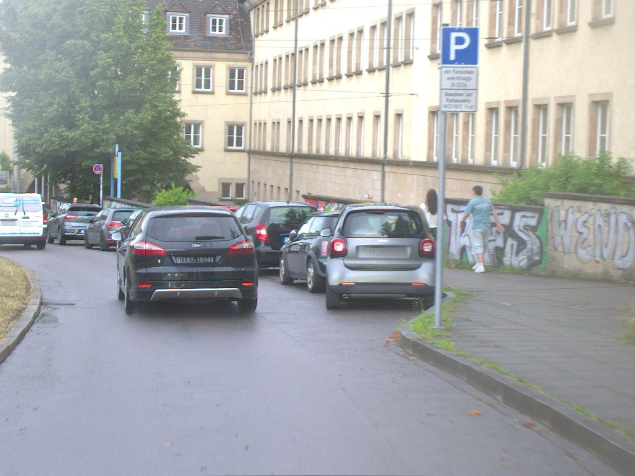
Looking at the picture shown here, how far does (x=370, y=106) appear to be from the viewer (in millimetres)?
61438

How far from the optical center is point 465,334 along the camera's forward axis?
13.4 m

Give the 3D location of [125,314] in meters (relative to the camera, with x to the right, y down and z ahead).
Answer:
(-2.55, 1.00, 17.98)

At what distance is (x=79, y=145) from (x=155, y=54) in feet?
20.0

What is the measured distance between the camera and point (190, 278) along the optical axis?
17.5 metres

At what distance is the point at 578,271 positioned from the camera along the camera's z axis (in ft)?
83.2

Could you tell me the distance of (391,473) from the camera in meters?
7.69

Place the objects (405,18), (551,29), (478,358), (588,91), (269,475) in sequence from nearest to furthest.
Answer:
(269,475) < (478,358) < (588,91) < (551,29) < (405,18)

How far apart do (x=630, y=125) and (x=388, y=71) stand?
2565 cm

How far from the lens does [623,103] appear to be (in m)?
33.8

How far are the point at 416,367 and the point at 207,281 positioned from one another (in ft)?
18.0

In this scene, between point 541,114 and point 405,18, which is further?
point 405,18

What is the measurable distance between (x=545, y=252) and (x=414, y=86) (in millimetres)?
27667

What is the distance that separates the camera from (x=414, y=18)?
5475 centimetres

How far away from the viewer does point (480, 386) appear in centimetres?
1100

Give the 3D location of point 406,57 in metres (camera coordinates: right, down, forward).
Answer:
(3.56, -7.21, 54.57)

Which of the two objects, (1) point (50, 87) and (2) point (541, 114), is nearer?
(2) point (541, 114)

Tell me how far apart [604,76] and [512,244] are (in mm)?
8867

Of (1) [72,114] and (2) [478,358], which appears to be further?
(1) [72,114]

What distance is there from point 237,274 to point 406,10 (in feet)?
128

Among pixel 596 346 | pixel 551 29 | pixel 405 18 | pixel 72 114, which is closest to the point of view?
pixel 596 346

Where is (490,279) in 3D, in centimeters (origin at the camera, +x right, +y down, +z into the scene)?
(304, 72, 2397)

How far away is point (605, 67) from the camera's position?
3474 centimetres
